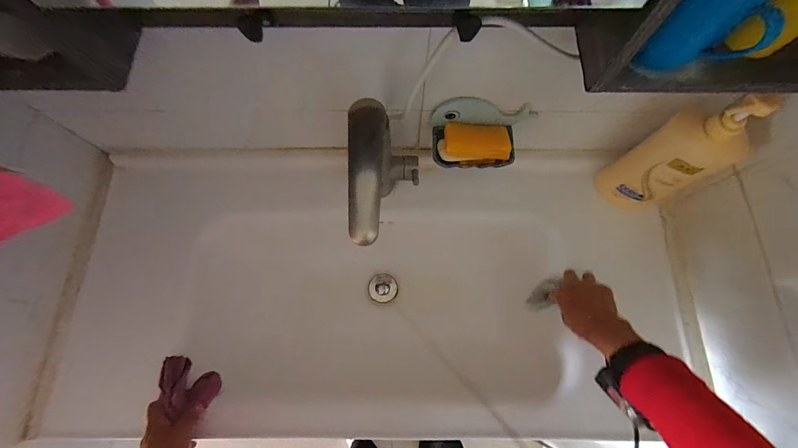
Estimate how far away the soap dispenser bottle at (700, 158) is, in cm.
50.3
